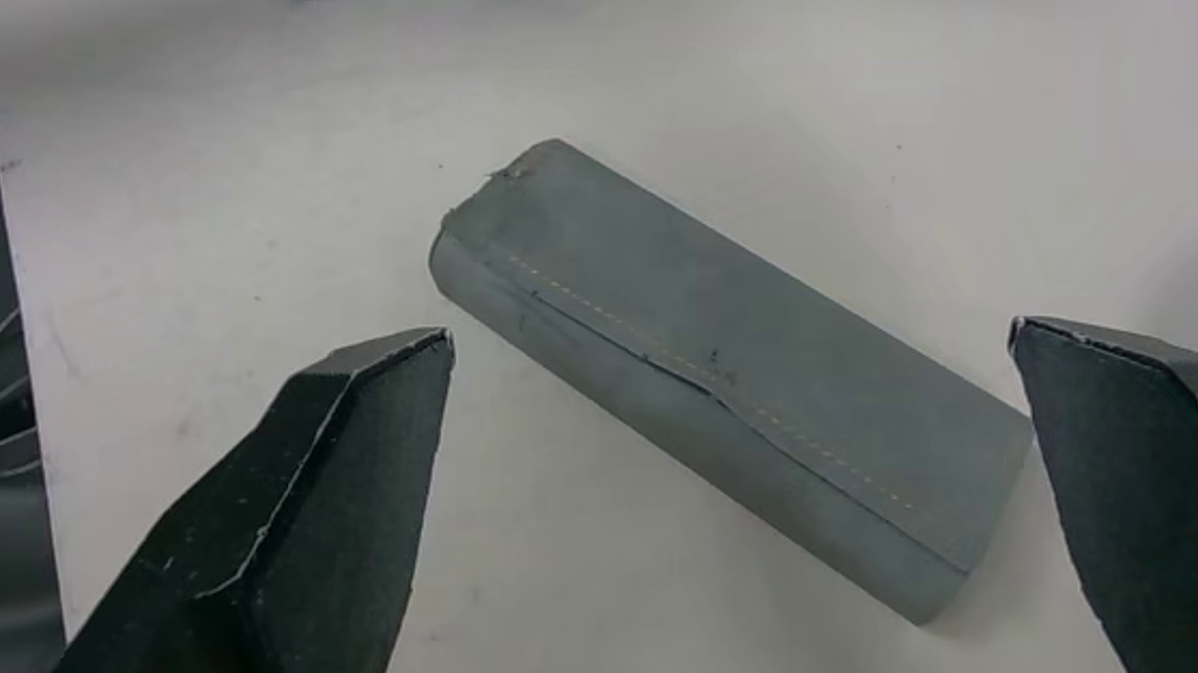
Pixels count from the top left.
The grey case: how wide? Measure in meters. Answer in JSON.
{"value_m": 0.056}
How long would the grey case be if I held it up to a ruler? Measure in meters. Answer in JSON.
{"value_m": 0.159}
Estimate the camera's range to the grey case. Measure in meters. Answer in JSON.
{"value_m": 0.217}
